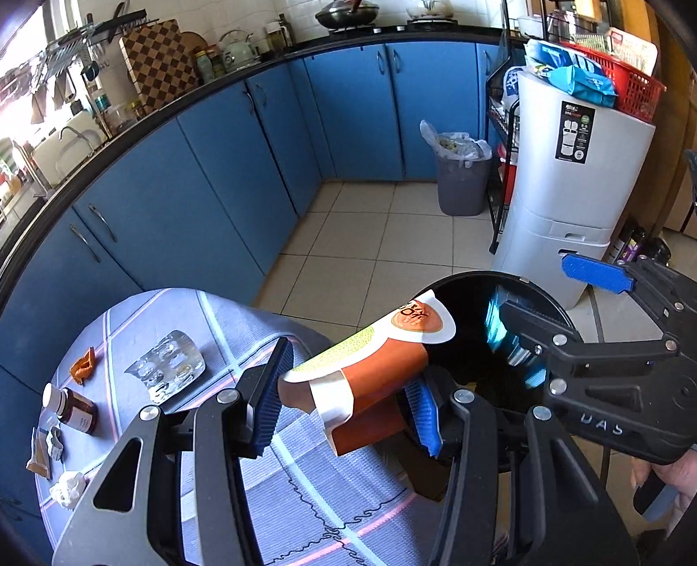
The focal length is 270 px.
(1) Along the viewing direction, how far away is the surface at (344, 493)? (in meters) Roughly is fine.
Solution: It's about 0.13 m away.
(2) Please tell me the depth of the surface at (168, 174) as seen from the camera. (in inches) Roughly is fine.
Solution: Estimated at 22 in.
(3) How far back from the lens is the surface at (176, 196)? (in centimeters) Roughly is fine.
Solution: Estimated at 61 cm.
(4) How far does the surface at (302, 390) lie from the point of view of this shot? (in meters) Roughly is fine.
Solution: 0.09 m from the camera.
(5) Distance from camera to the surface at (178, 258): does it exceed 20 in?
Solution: yes
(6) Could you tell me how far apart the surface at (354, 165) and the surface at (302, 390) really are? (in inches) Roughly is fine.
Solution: approx 55 in
